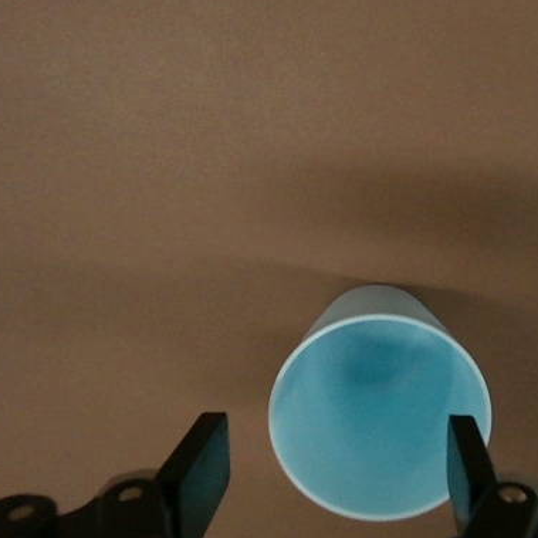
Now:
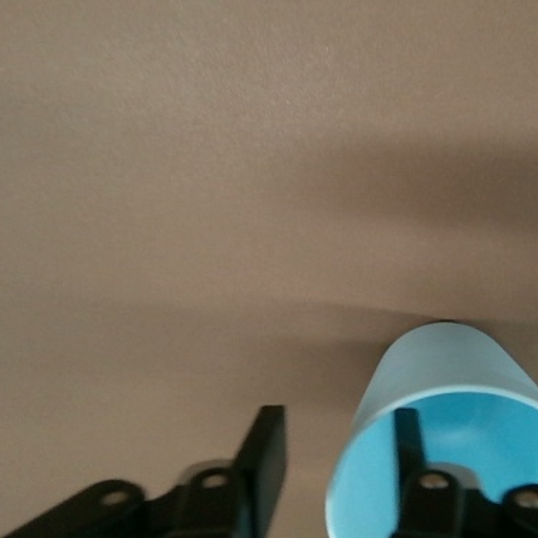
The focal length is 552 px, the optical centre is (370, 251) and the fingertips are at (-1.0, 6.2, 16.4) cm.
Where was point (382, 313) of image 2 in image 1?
[325, 276]
